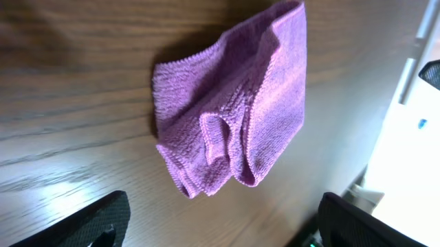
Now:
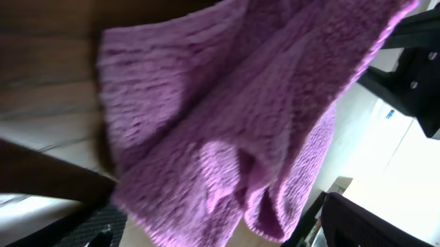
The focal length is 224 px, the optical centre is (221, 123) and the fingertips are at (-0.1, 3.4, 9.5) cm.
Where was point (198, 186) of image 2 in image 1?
[199, 139]
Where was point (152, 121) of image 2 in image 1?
[176, 105]
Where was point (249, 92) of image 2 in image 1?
[223, 90]
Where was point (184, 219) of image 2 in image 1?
[191, 153]
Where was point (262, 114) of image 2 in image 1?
[227, 100]
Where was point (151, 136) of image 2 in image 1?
[176, 114]
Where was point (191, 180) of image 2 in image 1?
[195, 134]
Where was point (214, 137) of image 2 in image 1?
[204, 112]
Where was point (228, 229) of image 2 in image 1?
[222, 177]
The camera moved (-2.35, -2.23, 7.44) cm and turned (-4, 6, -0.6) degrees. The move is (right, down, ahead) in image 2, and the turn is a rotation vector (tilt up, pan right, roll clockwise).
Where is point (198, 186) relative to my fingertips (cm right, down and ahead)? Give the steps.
In image 1: (199, 139)
Lens distortion: small
Corrected for the turn = (199, 139) rotated by (4, -6, 0.6) degrees = (175, 123)
Disparity in y = 123 − 186 = -63 px
Pixels from centre = 123 − 123 = 0 px
Depth = (focal length × move down − pixels from centre × move ahead) ÷ disparity = (224 × (-2.23) − 0 × 7.44) ÷ (-63) = (-499.52 − 0) ÷ (-63) = -499.52 ÷ (-63) = 7.9 cm
Right of the camera = (x − centre x) × depth ÷ focal length = (198 − 221) × 7.9 ÷ 224 = -0.8 cm
Down from the camera = (y − centre y) × depth ÷ focal length = (186 − 123) × 7.9 ÷ 224 = 2.2 cm
From the fingertips = (right, down, depth) − fingertips = (-0.8, 2.2, 7.9) − (-0.1, 3.4, 9.5) = (-0.7, -1.2, -1.6) cm
Between the fingers? maybe
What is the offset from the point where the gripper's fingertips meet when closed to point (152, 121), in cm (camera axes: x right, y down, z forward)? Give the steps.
In image 1: (176, 105)
Lens distortion: small
Corrected for the turn = (176, 105) rotated by (4, -6, 0.6) degrees = (151, 88)
Disparity in y = 88 − 121 = -33 px
Pixels from centre = 88 − 123 = -35 px
Depth = (focal length × move down − pixels from centre × move ahead) ÷ disparity = (224 × (-2.23) − (-35) × 7.44) ÷ (-33) = (-499.52 − (-260.4)) ÷ (-33) = -239.12 ÷ (-33) = 7.2 cm
Right of the camera = (x − centre x) × depth ÷ focal length = (152 − 221) × 7.2 ÷ 224 = -2.2 cm
Down from the camera = (y − centre y) × depth ÷ focal length = (121 − 123) × 7.2 ÷ 224 = -0.1 cm
From the fingertips = (right, down, depth) − fingertips = (-2.2, -0.1, 7.2) − (-0.1, 3.4, 9.5) = (-2.1, -3.5, -2.3) cm
Between the fingers? no
